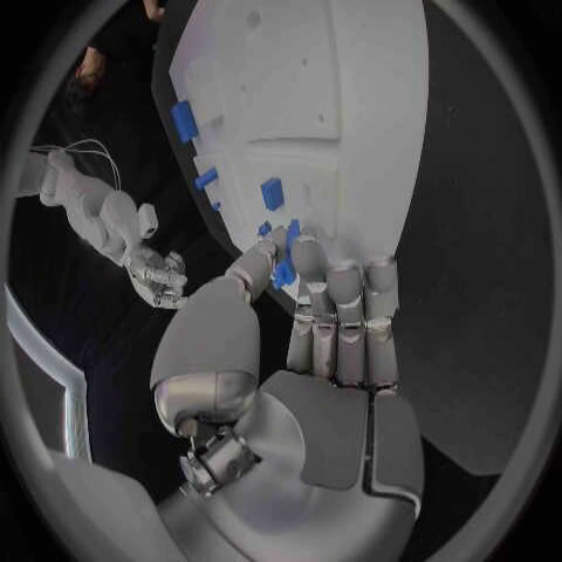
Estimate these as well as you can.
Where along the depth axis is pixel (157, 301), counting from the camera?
approx. 27.1 centimeters
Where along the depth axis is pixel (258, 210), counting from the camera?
approx. 21.9 centimeters
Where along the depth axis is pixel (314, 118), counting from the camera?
approx. 8.6 centimeters
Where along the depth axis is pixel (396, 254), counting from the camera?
approx. 11.2 centimeters
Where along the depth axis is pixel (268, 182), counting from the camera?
approx. 13.9 centimeters
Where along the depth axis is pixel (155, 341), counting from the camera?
approx. 77.2 centimeters
